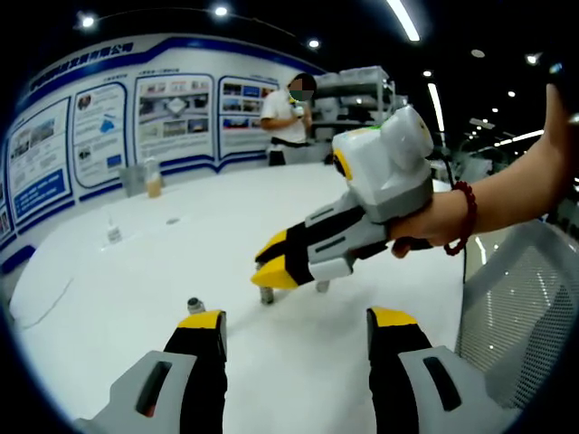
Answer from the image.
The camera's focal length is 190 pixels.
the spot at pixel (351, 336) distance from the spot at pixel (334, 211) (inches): 5.2
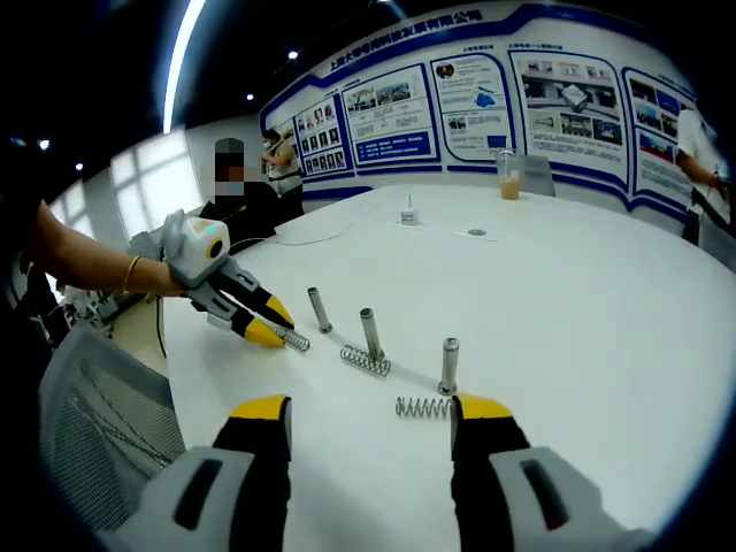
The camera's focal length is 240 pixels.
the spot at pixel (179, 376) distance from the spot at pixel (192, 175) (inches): 188.2
